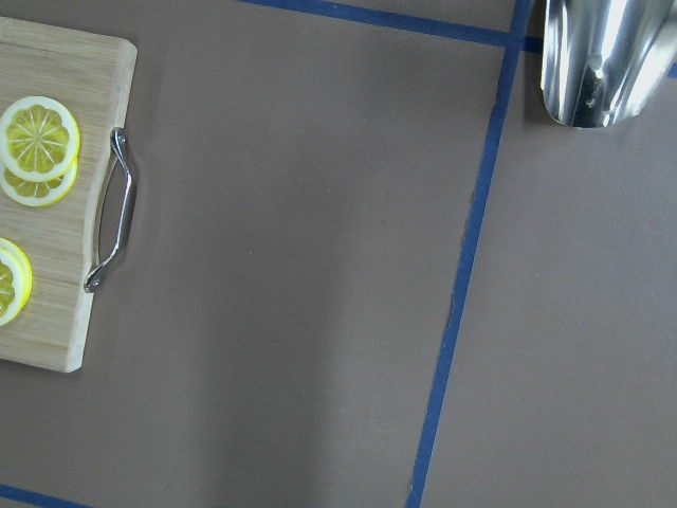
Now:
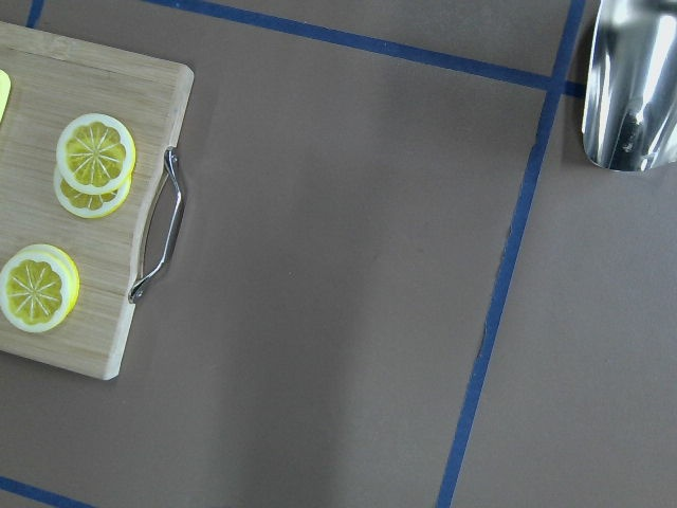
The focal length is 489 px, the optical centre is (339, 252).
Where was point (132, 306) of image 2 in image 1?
[90, 296]
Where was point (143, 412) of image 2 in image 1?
[109, 403]
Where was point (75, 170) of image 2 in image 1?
[18, 157]
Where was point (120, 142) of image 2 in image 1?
[62, 125]
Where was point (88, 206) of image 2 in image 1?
[34, 194]
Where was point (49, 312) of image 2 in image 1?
[2, 307]
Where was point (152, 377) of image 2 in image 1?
[116, 367]
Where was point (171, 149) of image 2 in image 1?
[118, 130]
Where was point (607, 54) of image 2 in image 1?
[564, 7]
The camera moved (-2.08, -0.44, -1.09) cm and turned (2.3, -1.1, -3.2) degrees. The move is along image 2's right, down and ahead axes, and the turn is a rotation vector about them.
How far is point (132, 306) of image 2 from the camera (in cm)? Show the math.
Same point in image 1: (90, 296)
Lens distortion: small
Corrected for the turn = (90, 296) rotated by (-2.3, 1.1, 3.2) degrees = (98, 302)
Disparity in x = 98 − 132 = -34 px
Pixels from centre = 98 − 339 = -241 px
Depth = (focal length × move right − pixels from centre × move ahead) ÷ disparity = (489 × (-2.08) − (-241) × (-1.09)) ÷ (-34) = (-1017.12 − 262.69) ÷ (-34) = -1279.81 ÷ (-34) = 37.6 cm
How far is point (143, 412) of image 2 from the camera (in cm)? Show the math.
Same point in image 1: (109, 403)
Lens distortion: small
Corrected for the turn = (109, 403) rotated by (-2.3, 1.1, 3.2) degrees = (109, 410)
Disparity in x = 109 − 143 = -34 px
Pixels from centre = 109 − 339 = -230 px
Depth = (focal length × move right − pixels from centre × move ahead) ÷ disparity = (489 × (-2.08) − (-230) × (-1.09)) ÷ (-34) = (-1017.12 − 250.7) ÷ (-34) = -1267.82 ÷ (-34) = 37.3 cm
